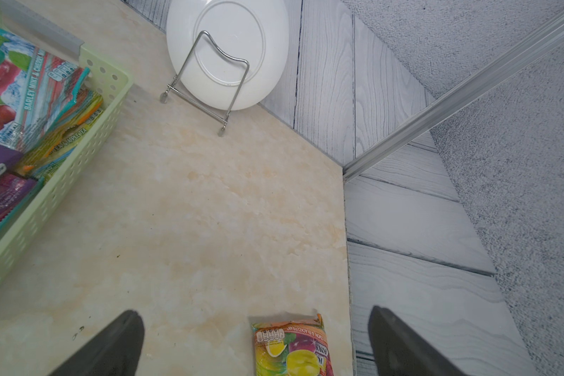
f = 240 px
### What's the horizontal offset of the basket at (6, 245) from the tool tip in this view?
7.2 inches left

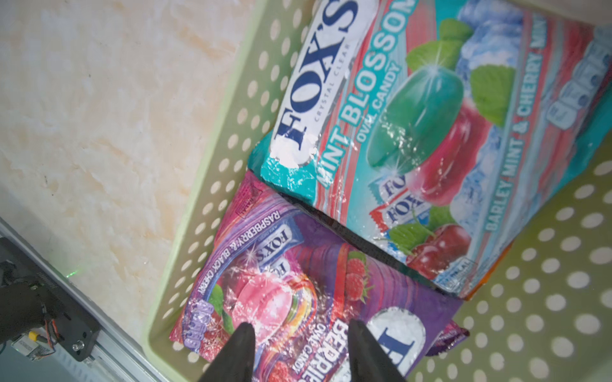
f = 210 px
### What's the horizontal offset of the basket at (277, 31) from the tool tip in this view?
0.6 inches left

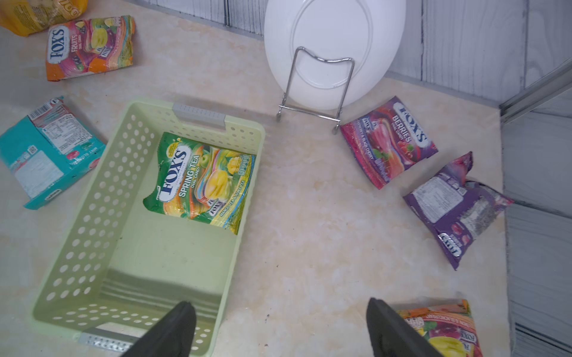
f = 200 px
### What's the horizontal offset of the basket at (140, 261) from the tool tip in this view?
8.9 inches left

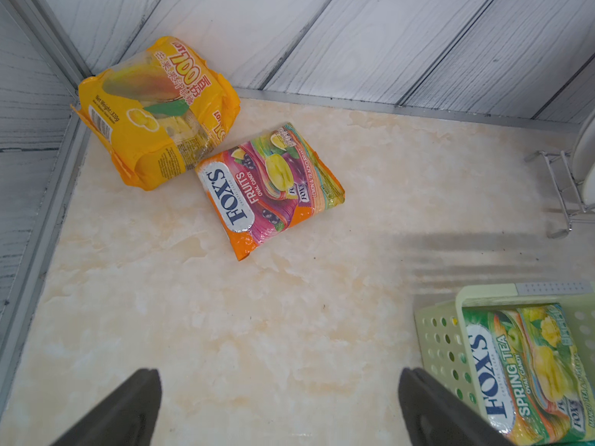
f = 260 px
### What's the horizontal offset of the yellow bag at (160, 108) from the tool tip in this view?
5.3 inches left

